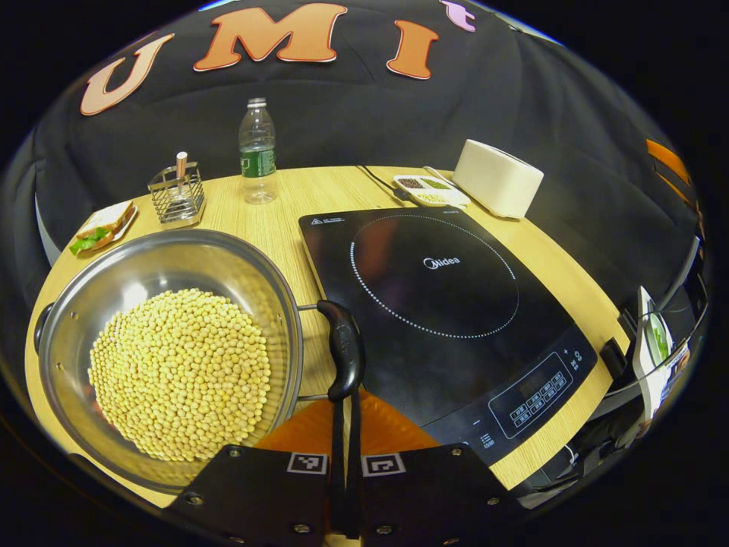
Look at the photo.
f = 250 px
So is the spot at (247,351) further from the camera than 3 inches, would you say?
Yes
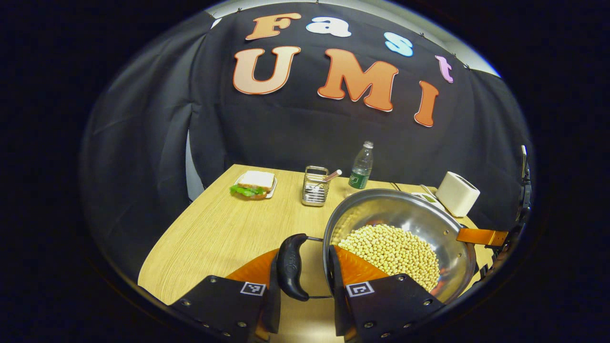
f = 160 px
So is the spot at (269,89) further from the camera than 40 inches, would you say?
No
